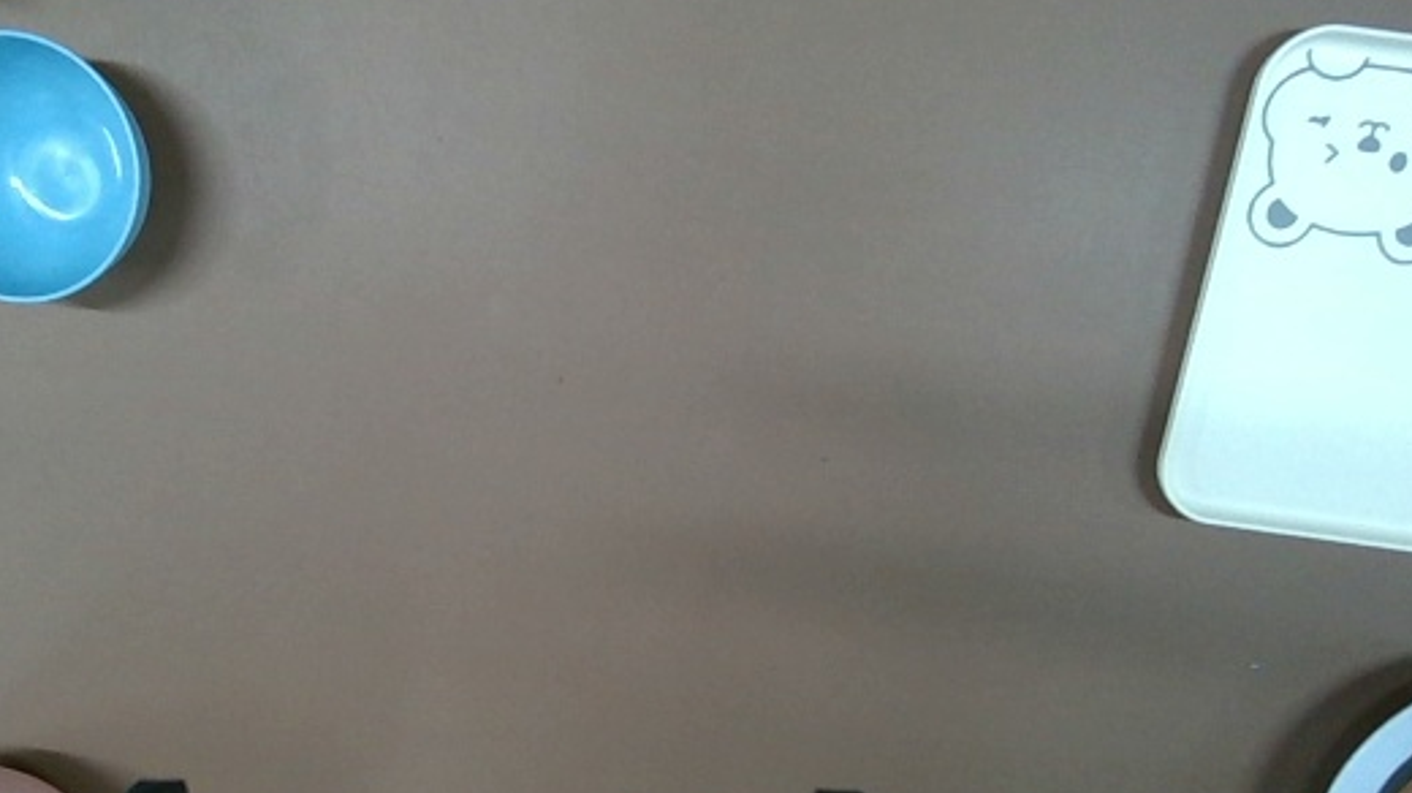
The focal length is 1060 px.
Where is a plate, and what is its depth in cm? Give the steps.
Pixel: (1299, 416)
Edges: (1293, 39), (1293, 533)
Apparent size = 533 - 39 = 494 px
Actual size ≈ 26.7 cm
Distance from the camera = focal length · actual size / apparent size = 1060 · 26.7 / 494 = 57.3 cm
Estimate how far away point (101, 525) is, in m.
0.626
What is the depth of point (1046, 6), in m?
0.547
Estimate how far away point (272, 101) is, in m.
0.574
